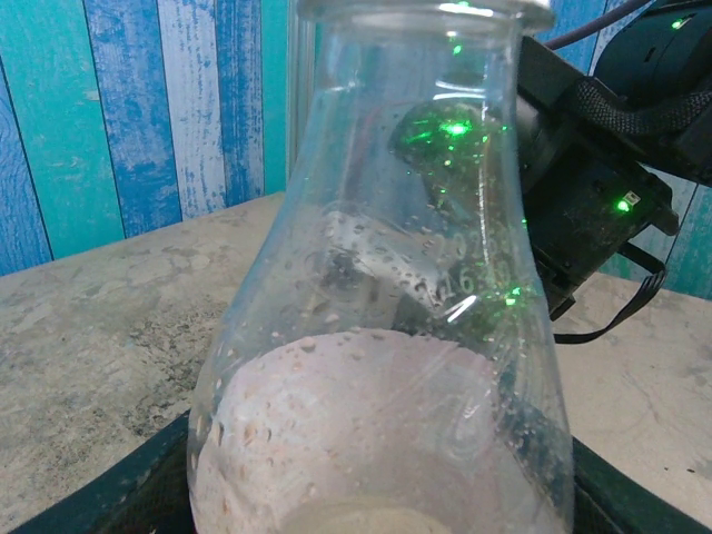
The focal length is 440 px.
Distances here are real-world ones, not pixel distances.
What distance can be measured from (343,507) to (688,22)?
0.769 ft

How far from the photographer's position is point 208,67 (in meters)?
0.645

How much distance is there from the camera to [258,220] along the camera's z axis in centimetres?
68.4

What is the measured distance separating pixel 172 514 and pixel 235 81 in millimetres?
732

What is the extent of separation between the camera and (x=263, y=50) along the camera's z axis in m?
0.730

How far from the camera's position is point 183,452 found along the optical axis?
0.070m

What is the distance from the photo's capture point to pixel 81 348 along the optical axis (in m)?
0.364

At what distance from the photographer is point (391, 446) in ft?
0.219

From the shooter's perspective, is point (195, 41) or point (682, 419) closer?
point (682, 419)

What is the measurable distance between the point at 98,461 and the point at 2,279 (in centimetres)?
30.8

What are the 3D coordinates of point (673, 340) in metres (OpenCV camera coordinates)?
(0.328, 0.076, 0.447)

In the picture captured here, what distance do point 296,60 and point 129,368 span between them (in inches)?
24.95

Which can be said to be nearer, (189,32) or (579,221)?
(579,221)

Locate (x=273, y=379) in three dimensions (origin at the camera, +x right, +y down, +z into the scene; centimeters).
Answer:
(-1.4, 1.8, 7.1)

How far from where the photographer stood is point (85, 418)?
0.970ft

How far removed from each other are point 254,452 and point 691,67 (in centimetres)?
20.9

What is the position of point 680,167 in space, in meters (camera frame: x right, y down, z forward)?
(0.128, -0.040, 0.171)

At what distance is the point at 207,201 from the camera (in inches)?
27.88

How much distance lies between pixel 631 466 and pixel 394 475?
310 millimetres

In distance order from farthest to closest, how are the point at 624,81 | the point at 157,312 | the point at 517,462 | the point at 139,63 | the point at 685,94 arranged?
the point at 139,63
the point at 157,312
the point at 624,81
the point at 685,94
the point at 517,462

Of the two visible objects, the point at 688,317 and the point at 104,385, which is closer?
the point at 104,385

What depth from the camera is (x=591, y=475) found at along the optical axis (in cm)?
6.4

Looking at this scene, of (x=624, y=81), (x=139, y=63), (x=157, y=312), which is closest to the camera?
(x=624, y=81)
